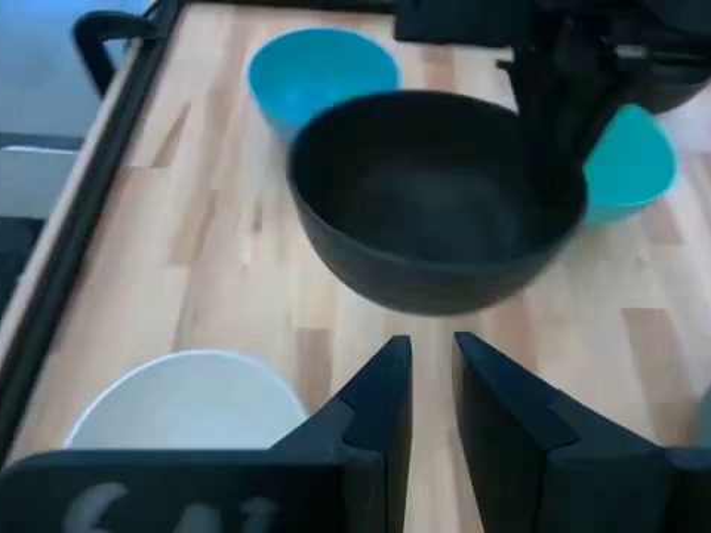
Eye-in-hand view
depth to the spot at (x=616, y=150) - 47.8 cm
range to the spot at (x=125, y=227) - 46.5 cm
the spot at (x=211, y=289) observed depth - 43.2 cm
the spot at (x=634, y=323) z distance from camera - 42.1 cm
